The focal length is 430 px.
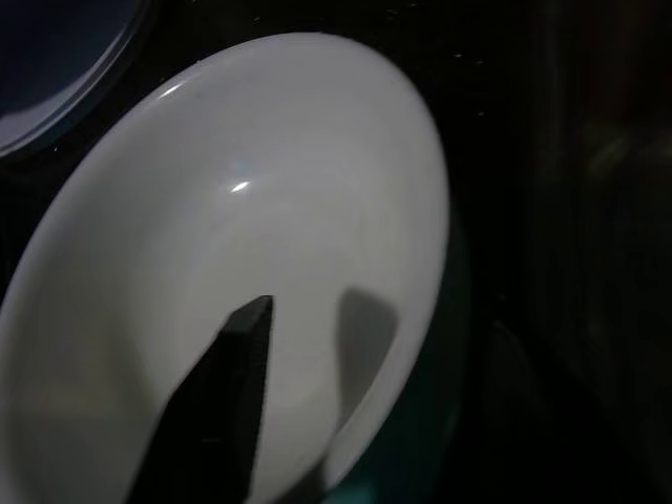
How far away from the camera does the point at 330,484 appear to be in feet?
0.251

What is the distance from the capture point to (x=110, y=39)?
30.8 centimetres

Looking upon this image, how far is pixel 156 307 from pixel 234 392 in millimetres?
103

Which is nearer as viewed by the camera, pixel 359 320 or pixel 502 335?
pixel 502 335

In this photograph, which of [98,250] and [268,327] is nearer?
[268,327]

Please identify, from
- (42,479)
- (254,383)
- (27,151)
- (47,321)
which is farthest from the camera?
(27,151)

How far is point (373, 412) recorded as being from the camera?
0.076 m

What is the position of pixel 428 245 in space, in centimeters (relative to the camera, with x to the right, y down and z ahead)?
(1.8, 0.1, 8.1)

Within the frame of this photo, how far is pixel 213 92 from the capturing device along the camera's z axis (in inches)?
5.86

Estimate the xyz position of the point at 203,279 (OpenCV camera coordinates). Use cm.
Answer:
(-5.1, 1.5, 16.5)

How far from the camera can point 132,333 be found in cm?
15.8

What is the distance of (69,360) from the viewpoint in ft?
0.466

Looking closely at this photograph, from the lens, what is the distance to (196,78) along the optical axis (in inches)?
5.75

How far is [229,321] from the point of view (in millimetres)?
91

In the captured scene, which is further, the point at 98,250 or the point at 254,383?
the point at 98,250

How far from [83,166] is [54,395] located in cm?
7.7

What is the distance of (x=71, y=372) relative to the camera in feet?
0.462

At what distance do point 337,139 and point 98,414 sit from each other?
120mm

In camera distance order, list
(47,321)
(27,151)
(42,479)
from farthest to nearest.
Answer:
1. (27,151)
2. (47,321)
3. (42,479)

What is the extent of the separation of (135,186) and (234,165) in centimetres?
3.8

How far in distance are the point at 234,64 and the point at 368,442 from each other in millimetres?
122

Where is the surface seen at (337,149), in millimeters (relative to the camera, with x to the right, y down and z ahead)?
(2, -31, 142)

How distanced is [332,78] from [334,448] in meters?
0.098
